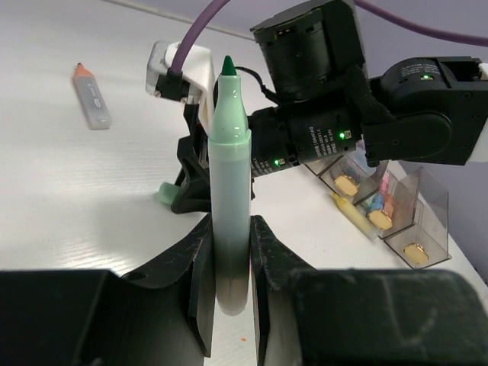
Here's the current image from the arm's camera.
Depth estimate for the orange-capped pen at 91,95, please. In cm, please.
35.0 cm.
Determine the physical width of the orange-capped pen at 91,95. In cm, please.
It's about 2.5 cm across.
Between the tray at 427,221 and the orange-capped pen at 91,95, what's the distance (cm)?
approx 55.1 cm
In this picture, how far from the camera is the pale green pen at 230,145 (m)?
Close to 0.092 m.
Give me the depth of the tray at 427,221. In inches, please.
The tray at 427,221 sits about 20.3 in away.
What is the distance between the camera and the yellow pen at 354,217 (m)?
Approximately 0.494 m.
